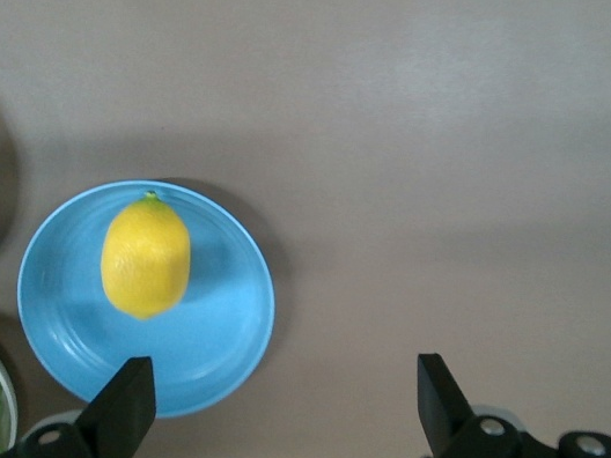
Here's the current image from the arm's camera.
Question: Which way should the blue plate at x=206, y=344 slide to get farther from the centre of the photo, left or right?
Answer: Left

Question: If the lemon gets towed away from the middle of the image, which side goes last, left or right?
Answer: Right

